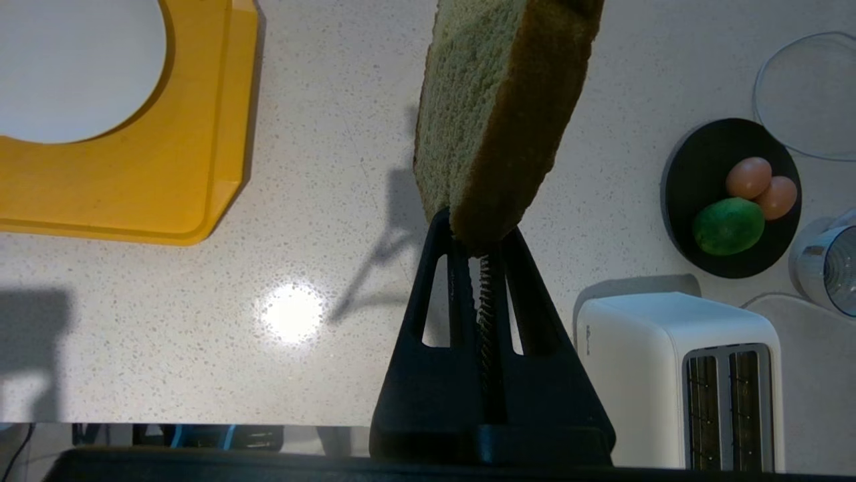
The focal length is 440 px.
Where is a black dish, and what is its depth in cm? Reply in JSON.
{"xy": [689, 201], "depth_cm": 54.2}
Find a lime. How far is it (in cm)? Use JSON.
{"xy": [728, 226], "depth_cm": 49.6}
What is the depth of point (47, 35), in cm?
40.8
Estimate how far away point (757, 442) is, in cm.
38.2
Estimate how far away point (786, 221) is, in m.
0.561
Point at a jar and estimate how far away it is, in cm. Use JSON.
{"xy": [832, 268], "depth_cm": 54.5}
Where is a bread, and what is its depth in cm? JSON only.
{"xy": [495, 114], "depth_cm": 7.3}
